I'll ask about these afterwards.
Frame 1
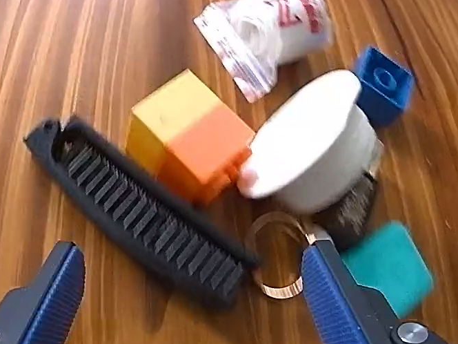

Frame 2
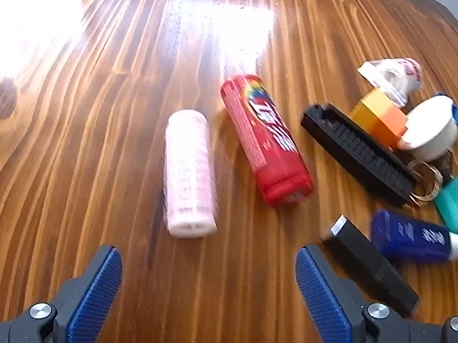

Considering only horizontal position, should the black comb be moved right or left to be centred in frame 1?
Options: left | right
right
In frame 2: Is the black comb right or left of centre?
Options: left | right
right
